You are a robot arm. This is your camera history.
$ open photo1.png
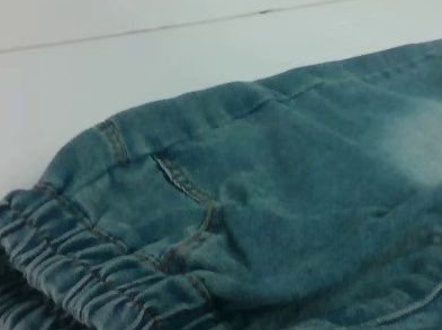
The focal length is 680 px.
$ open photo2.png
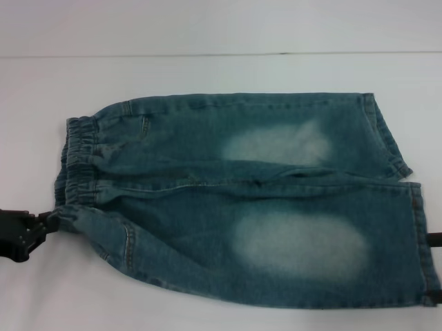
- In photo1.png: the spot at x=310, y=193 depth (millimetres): 382
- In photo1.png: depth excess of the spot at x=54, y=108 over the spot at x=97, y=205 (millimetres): 77
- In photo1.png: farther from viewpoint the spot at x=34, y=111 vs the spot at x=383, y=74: spot at x=383, y=74
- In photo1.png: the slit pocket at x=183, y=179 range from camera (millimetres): 368
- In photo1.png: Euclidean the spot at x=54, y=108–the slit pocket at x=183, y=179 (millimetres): 102
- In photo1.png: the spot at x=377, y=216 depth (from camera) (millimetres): 373
